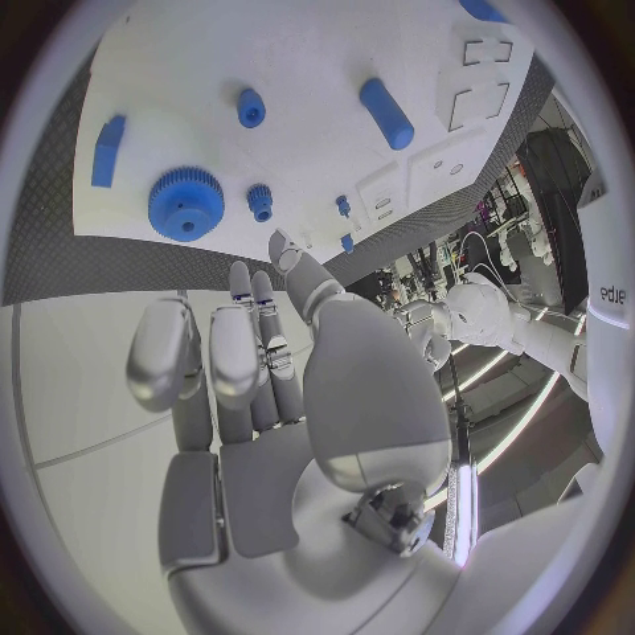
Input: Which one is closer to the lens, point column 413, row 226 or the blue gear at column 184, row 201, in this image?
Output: The blue gear at column 184, row 201
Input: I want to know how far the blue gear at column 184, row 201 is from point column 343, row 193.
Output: 0.167 m
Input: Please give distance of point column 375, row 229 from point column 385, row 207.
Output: 0.084 m
